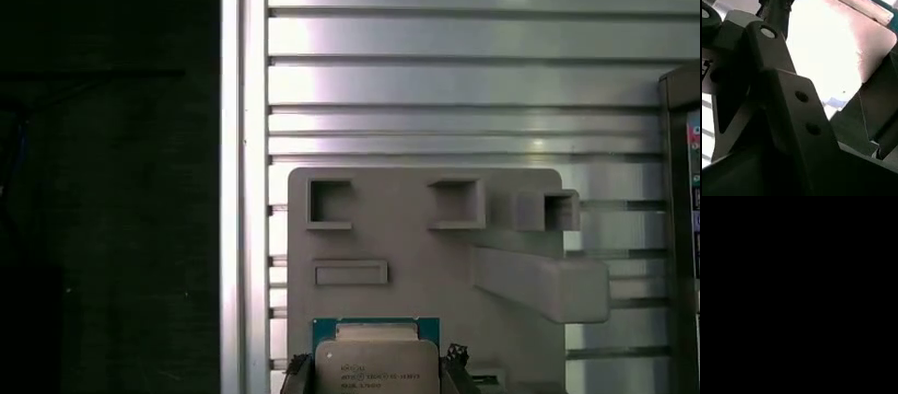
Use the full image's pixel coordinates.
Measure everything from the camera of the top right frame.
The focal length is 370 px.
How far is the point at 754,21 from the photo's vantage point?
4.46 inches

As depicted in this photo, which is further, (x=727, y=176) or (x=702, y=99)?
(x=702, y=99)

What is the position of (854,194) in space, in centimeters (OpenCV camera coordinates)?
(1.0, 1.8, 7.2)

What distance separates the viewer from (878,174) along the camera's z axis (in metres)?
0.09

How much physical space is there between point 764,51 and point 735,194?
4.3 centimetres

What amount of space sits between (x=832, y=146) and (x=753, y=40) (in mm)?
41

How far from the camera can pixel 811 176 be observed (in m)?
0.07

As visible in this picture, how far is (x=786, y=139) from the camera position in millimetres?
78

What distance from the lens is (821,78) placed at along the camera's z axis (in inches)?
6.17

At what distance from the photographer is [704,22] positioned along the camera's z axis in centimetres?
10.2

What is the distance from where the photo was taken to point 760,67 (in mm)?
95

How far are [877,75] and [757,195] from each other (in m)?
0.09

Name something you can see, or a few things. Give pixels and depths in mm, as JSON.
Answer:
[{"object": "cpu", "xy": [836, 38], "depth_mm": 145}]

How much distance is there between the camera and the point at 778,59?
0.10 meters

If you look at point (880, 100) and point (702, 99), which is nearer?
point (880, 100)

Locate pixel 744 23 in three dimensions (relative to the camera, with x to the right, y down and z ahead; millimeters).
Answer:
(-18, -24, 120)

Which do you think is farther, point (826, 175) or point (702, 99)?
point (702, 99)
